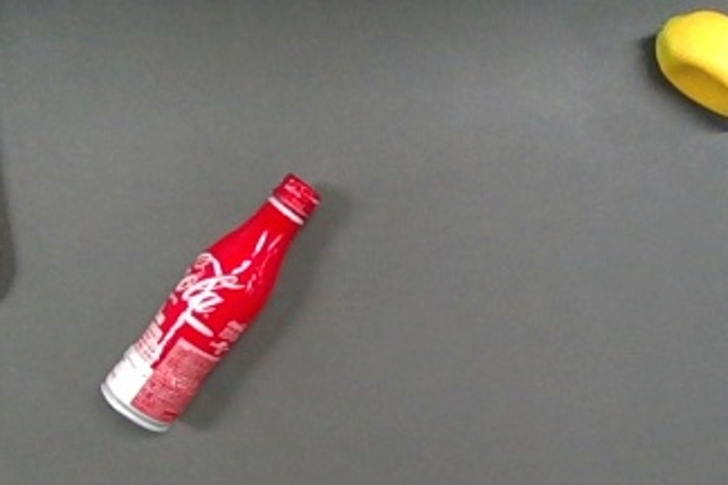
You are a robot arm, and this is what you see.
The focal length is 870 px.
the bottle at pixel (230, 279) real width - 1.9 inches
physical length of the bottle at pixel (230, 279) - 7.4 inches
